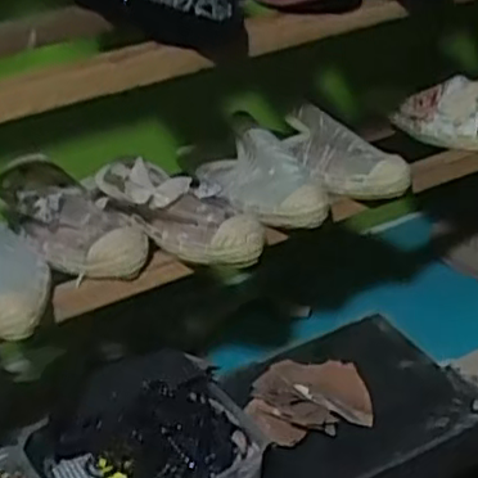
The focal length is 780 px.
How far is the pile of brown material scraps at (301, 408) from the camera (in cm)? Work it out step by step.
Opposite edges: (245, 405), (372, 405)
Physical size ≈ 14.5 cm
Size in the image = 372 - 245 = 127 px
Depth = focal length × physical size / size in the image = 780 × 14.5 / 127 = 89.1 cm
